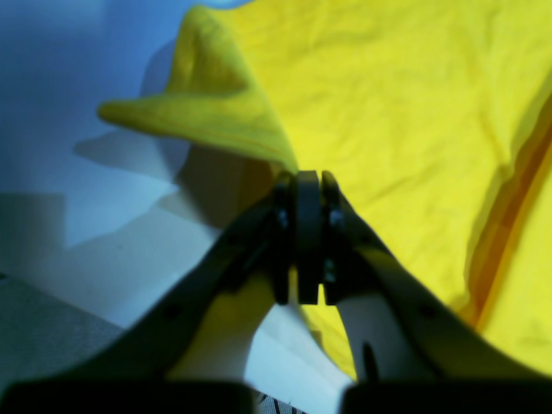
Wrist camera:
Judge whether the spot at pixel (x=456, y=134) lies more than 30 centimeters away from the camera.
Options: Yes | No
=> No
what is distance of the spot at pixel (x=329, y=16) to the camera
Options: 17.2 centimeters | 28.9 centimeters
=> 17.2 centimeters
What's the range from the camera to the spot at pixel (x=482, y=265)?
Options: 43.8 centimeters | 20.3 centimeters
=> 20.3 centimeters
I'm checking: the spot at pixel (x=413, y=210) further than 30 centimeters from the camera?
Options: No | Yes
=> No
Which is more close to camera, the spot at pixel (x=440, y=109) or the spot at pixel (x=46, y=125)?
Options: the spot at pixel (x=440, y=109) | the spot at pixel (x=46, y=125)
=> the spot at pixel (x=46, y=125)
From where this photo was taken, how far away is the spot at pixel (x=458, y=188)?
Options: 37.2 centimeters | 19.6 centimeters
=> 19.6 centimeters
How far does the spot at pixel (x=329, y=16) sit from the spot at pixel (x=413, y=210)?
Options: 6.5 centimeters | 12.2 centimeters
=> 12.2 centimeters
I want to know how far the spot at pixel (x=482, y=265) is from the spot at pixel (x=46, y=125).
Options: 38.6 centimeters | 27.0 centimeters
=> 27.0 centimeters
